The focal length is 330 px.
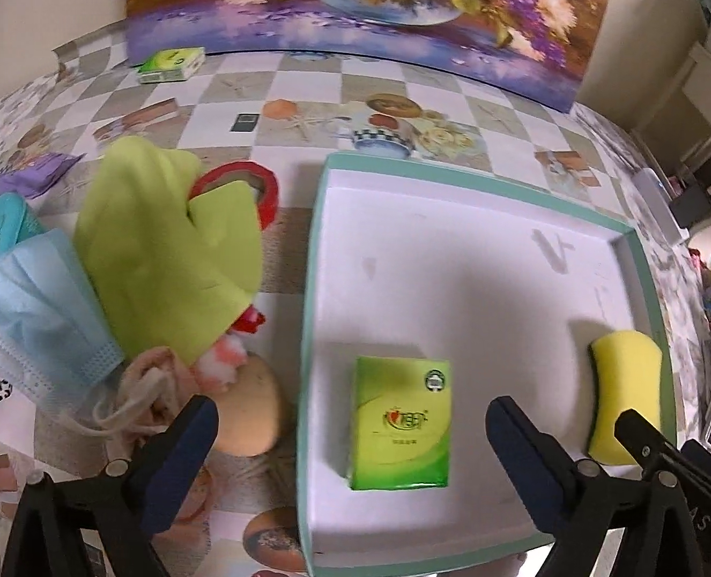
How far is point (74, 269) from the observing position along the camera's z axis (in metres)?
0.108

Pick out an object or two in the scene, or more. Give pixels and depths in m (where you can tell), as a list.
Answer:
- table (459, 99): 0.302 m
- shallow tray (641, 260)
- tissue pack (401, 423): 0.140 m
- tape roll (266, 190): 0.196 m
- cloth (164, 254): 0.135 m
- face mask (41, 308)

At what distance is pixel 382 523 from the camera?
0.460 feet

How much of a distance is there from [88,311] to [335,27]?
0.366m

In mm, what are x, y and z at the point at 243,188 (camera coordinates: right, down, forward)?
(-65, -59, 177)

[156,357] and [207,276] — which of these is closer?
[156,357]

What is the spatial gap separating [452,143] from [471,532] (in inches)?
11.71

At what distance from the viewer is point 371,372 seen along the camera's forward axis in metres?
0.150

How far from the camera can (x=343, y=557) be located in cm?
12.7

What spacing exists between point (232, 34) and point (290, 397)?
0.387m

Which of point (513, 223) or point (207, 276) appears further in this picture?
point (513, 223)

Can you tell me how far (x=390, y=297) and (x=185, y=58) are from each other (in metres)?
0.325

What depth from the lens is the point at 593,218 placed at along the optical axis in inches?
9.09

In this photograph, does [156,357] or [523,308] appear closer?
[156,357]

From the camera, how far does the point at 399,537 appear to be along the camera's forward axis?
13.8 cm

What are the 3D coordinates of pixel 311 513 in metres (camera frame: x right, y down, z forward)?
(-0.022, 0.114, 0.138)

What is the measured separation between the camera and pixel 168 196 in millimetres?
147

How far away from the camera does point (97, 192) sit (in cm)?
15.0
